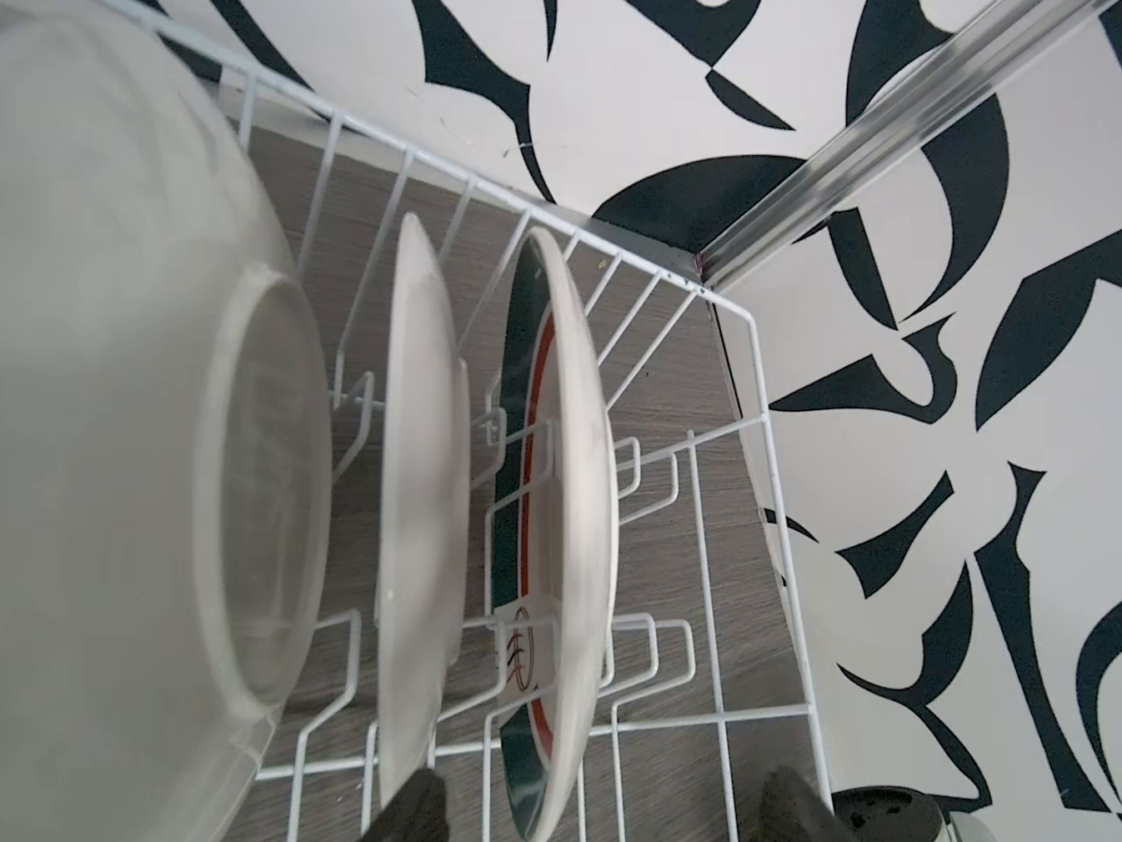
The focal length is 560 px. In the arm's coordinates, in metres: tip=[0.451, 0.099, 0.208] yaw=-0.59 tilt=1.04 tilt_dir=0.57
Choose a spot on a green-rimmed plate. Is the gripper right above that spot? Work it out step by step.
Green-rimmed plate: at (573, 507)
Where the gripper would land: (369, 774)
Error right in the picture ≈ -0.007 m (measured in the arm's xy plane; from this camera angle, the point appears right of the landing spot)
Error up in the picture ≈ 0.053 m
Picture right, in the arm's axes = (cos(yaw), sin(yaw)) = (cos(-0.59), sin(-0.59)) = (0.831, -0.556)
Picture up, in the arm's axes = (-sin(yaw), cos(yaw)) = (0.556, 0.831)
Move = error right × picture right + error up × picture up = -0.007 × (0.831, -0.556) + 0.053 × (0.556, 0.831) = (0.024, 0.048) m
Goal = tip + move = (0.451, 0.099) + (0.024, 0.048) = (0.475, 0.147) m
Distance to move = √(0.024² + 0.048²) = 0.054 m
Lined up (within 0.02 m)? 0.054 ≥ 0.02, so no
